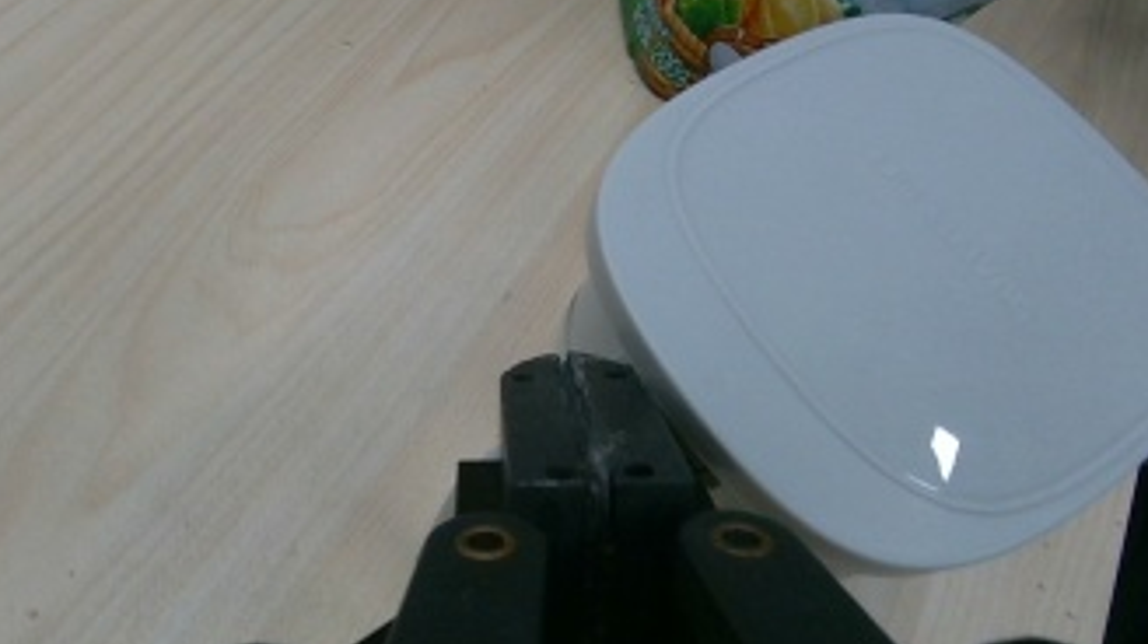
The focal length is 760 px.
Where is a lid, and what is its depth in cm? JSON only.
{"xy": [908, 285], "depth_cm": 12.9}
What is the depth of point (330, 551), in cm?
18.5
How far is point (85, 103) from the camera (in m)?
0.228
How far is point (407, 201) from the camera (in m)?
0.231
